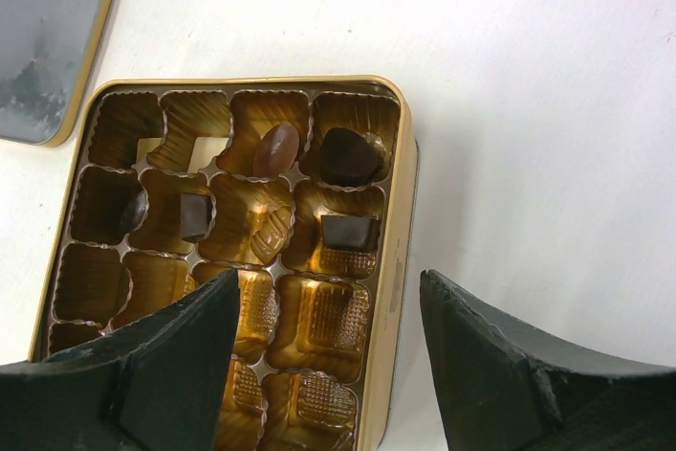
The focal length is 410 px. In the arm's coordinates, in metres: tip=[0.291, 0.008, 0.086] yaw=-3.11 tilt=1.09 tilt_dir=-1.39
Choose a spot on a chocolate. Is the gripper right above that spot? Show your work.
Chocolate: pixel (350, 162)
Spot straight below the gripper: (349, 282)
Error right in the picture ~ -0.002 m
Error up in the picture ~ 0.060 m
Picture right, in the arm's axes = (cos(yaw), sin(yaw)) = (cos(-3.11), sin(-3.11)) = (-1.000, -0.032)
Picture up, in the arm's axes = (-sin(yaw), cos(yaw)) = (0.032, -1.000)
Move = error right * picture right + error up * picture up = -0.002 * (-1.000, -0.032) + 0.060 * (0.032, -1.000) = (0.004, -0.060) m
Target = tip + move = (0.291, 0.008) + (0.004, -0.060) = (0.295, -0.052) m
Distance to move = sqrt(0.004**2 + (-0.060)**2) = 0.060 m
Lined up (within 0.02 m)? 0.060 >= 0.02, so no
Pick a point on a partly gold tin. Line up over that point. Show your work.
Partly gold tin: pixel (172, 131)
Spot straight below the gripper: (349, 282)
Error right in the picture ~ -0.099 m
Error up in the picture ~ 0.084 m
Picture right, in the arm's axes = (cos(yaw), sin(yaw)) = (cos(-3.11), sin(-3.11)) = (-1.000, -0.032)
Picture up, in the arm's axes = (-sin(yaw), cos(yaw)) = (0.032, -1.000)
Move = error right * picture right + error up * picture up = -0.099 * (-1.000, -0.032) + 0.084 * (0.032, -1.000) = (0.102, -0.081) m
Target = tip + move = (0.291, 0.008) + (0.102, -0.081) = (0.393, -0.073) m
Distance to move = sqrt(0.102**2 + (-0.081)**2) = 0.130 m
Lined up already (within 0.02 m)? 0.130 >= 0.02, so no
